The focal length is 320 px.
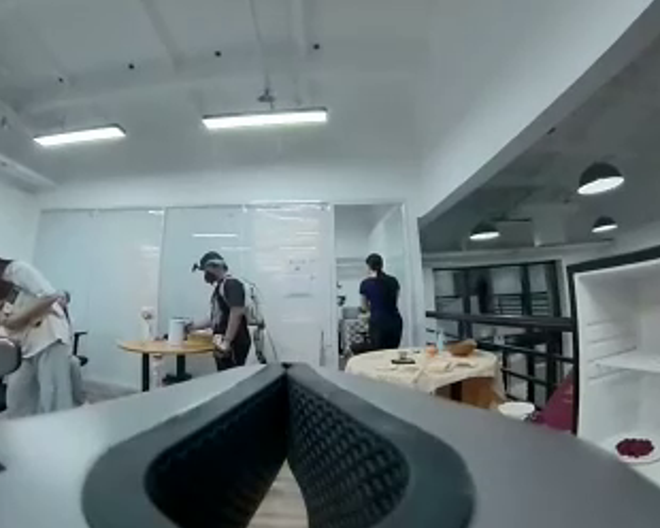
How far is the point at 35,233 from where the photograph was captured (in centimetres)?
353.5

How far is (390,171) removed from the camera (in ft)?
12.70

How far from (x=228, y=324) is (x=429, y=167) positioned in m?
2.71

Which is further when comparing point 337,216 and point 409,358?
point 337,216

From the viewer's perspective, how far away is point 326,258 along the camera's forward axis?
3.68 metres

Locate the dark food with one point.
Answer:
(637, 450)

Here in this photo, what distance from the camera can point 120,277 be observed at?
11.487ft

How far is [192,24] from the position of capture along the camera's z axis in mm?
2391

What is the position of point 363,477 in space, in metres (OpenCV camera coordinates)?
(0.009, 0.055, 0.077)

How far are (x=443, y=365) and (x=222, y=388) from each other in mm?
2044

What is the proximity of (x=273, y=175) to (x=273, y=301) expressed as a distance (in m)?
1.52

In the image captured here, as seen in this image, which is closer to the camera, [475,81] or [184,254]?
[475,81]

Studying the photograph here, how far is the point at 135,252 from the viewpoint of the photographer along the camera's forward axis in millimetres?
3561

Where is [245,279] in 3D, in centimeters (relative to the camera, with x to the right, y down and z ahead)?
(-94.8, 19.4, 358.4)

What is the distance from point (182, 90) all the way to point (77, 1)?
5.120 feet

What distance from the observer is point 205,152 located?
3785 mm

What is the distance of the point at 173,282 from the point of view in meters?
3.54
